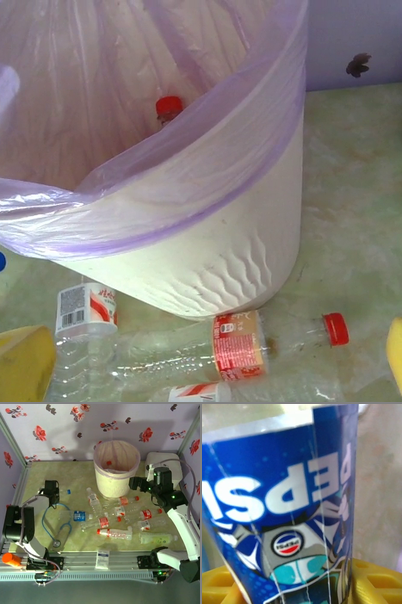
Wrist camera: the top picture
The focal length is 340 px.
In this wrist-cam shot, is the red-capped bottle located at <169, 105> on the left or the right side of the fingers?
Left.
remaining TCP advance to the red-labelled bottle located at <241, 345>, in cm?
Roughly 16.1 centimeters.
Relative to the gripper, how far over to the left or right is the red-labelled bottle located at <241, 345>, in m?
Right by 0.024 meters.
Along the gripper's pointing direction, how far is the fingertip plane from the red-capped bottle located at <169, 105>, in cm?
Roughly 32.6 centimeters.
